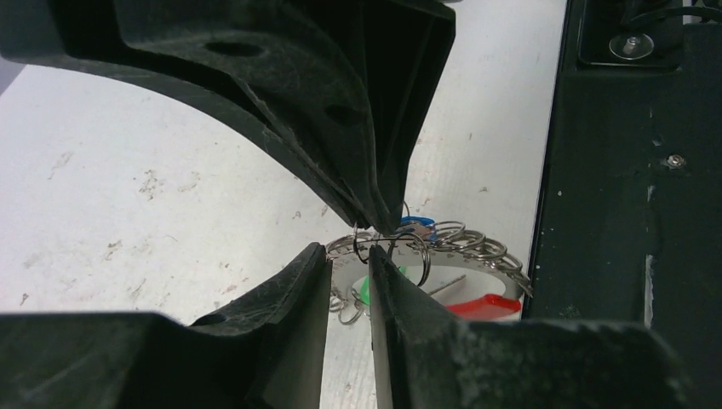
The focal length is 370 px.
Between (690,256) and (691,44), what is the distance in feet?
0.581

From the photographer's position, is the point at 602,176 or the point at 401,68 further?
the point at 602,176

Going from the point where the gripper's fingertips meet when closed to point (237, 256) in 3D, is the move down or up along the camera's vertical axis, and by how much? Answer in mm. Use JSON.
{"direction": "down", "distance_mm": 22}

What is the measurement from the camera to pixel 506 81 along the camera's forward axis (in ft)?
1.026

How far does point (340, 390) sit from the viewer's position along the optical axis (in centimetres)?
23.9

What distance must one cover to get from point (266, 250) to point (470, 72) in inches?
9.24

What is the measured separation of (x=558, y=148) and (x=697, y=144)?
0.284 feet

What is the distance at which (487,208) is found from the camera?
0.880 feet

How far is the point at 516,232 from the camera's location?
0.839ft

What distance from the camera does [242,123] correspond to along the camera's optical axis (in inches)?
3.66

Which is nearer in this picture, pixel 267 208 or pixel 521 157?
pixel 521 157

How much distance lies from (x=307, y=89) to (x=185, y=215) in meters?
0.309

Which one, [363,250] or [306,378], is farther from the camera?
[363,250]

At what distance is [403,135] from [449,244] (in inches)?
2.16

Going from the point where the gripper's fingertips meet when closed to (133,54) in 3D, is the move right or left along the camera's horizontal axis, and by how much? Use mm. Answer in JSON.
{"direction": "left", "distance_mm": 33}

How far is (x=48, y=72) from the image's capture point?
51.1cm

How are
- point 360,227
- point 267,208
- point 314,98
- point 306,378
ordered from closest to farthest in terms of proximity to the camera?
1. point 314,98
2. point 306,378
3. point 360,227
4. point 267,208

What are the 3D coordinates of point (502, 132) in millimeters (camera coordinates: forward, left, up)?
(292, -114, 61)

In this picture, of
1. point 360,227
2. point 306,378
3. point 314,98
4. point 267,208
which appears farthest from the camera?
point 267,208

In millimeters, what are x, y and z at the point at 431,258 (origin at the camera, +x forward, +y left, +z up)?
(156, -31, -21)

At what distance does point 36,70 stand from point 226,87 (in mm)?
648

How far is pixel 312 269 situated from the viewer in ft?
0.360

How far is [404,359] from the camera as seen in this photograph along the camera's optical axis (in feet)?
0.148

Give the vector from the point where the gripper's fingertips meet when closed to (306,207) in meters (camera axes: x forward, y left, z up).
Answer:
(0.158, 0.038, 0.018)

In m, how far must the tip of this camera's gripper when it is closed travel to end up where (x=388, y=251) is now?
0.017

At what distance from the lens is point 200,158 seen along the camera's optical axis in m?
0.364

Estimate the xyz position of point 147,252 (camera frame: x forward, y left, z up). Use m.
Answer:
(0.328, 0.189, -0.039)
